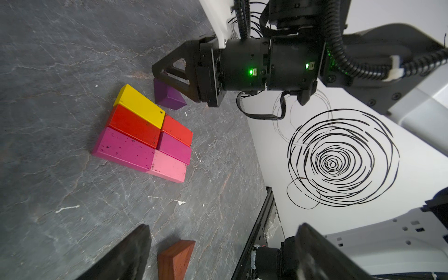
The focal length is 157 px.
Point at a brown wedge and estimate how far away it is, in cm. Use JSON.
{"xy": [175, 258], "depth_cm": 18.7}
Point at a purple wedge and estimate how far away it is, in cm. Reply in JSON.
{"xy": [167, 95], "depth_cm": 23.2}
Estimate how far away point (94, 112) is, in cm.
17.3
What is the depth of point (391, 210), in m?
0.501
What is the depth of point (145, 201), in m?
0.200
